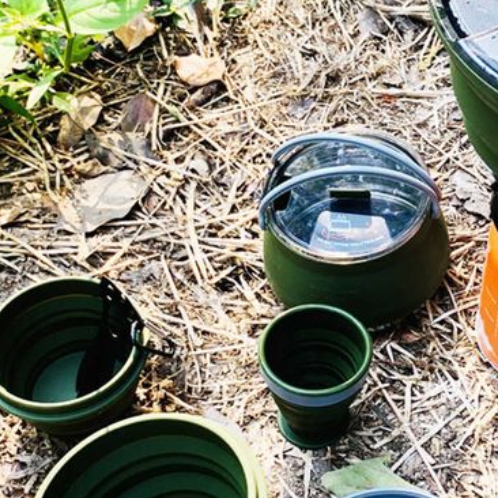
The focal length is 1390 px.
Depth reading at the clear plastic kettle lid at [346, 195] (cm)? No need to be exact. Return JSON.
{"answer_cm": 100}
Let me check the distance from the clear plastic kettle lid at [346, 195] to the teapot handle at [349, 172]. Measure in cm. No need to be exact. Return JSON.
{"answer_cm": 5}
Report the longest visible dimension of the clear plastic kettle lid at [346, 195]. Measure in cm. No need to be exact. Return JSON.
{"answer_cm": 13}
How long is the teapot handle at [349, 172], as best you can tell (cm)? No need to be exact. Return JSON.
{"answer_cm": 12}
